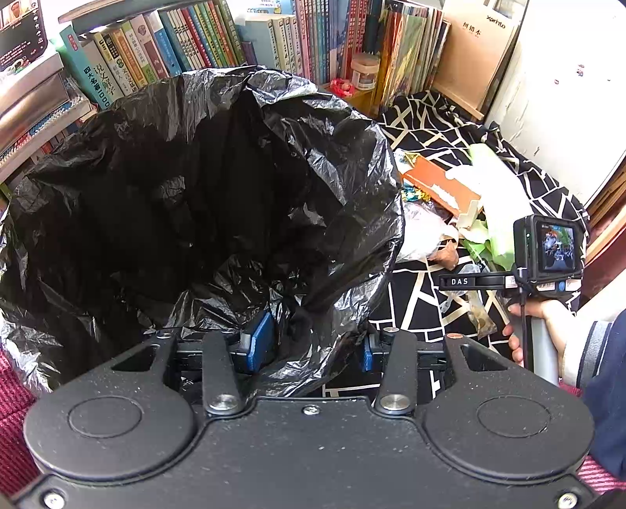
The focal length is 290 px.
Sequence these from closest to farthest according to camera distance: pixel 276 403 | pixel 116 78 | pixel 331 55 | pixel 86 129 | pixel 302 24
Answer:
pixel 276 403 < pixel 86 129 < pixel 116 78 < pixel 302 24 < pixel 331 55

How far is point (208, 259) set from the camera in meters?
0.31

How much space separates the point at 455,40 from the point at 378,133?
1.994ft

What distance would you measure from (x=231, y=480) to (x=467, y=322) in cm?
37.6

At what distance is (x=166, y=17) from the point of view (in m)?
0.23

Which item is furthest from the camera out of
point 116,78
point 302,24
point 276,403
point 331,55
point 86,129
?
point 331,55

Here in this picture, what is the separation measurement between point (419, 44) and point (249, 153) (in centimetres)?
51.6

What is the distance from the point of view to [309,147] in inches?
7.93

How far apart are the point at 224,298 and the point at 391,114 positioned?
50.2 centimetres

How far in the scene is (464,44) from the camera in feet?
1.56

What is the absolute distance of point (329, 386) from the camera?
0.949ft

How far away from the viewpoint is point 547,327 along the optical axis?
0.21 metres

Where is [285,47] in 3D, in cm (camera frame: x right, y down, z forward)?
(-3.6, -28.1, 33.8)

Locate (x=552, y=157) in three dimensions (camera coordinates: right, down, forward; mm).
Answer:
(555, -207, 476)

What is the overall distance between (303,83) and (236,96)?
0.185 ft

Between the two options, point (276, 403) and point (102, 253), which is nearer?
point (276, 403)

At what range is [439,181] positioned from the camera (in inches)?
16.27

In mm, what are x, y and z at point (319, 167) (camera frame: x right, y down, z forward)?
(6, -57, 203)

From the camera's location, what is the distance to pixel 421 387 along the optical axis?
284 mm

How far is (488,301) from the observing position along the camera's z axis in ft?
1.17

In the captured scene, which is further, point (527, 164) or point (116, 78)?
point (527, 164)

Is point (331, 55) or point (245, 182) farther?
point (331, 55)

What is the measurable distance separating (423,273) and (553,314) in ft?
0.64
